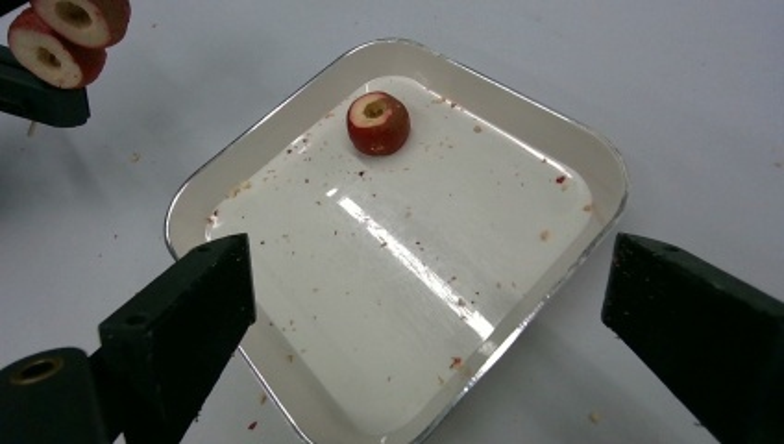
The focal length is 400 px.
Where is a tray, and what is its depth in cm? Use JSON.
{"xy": [416, 245], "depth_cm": 16.3}
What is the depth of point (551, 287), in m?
0.128
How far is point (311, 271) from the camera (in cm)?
16.7
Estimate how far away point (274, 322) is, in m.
0.159
